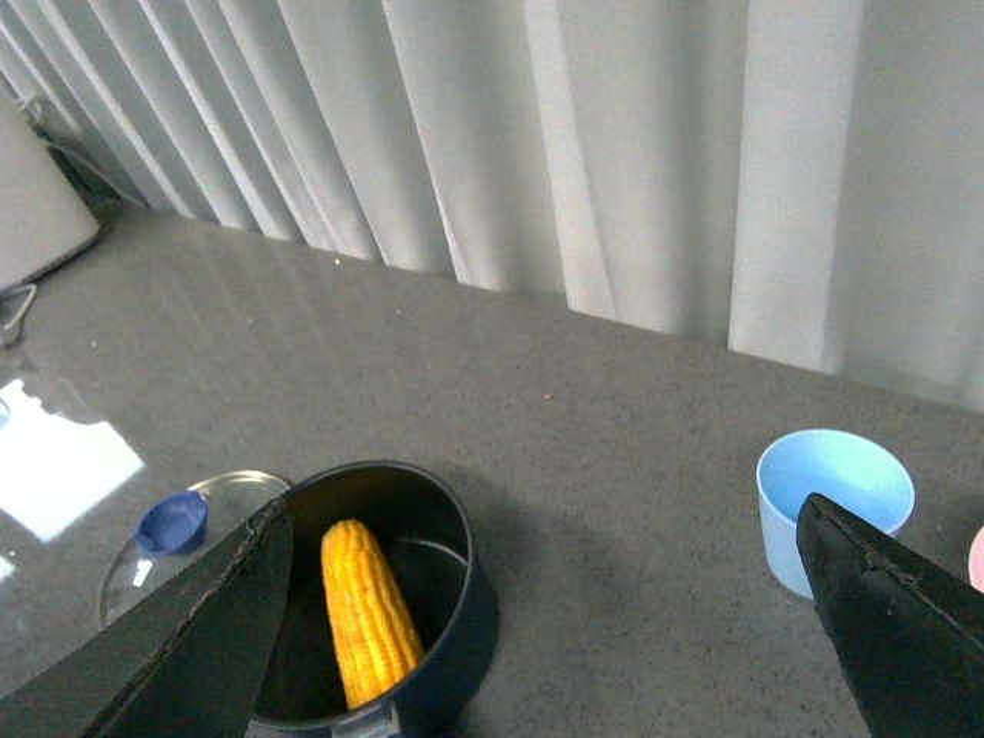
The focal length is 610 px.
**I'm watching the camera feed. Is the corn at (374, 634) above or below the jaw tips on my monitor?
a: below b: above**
a: below

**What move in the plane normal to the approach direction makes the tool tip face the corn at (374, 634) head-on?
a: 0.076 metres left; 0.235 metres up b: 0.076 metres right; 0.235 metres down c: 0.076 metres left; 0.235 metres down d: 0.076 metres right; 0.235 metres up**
c: 0.076 metres left; 0.235 metres down

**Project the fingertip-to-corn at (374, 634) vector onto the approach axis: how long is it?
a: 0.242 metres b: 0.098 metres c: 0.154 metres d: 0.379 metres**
c: 0.154 metres

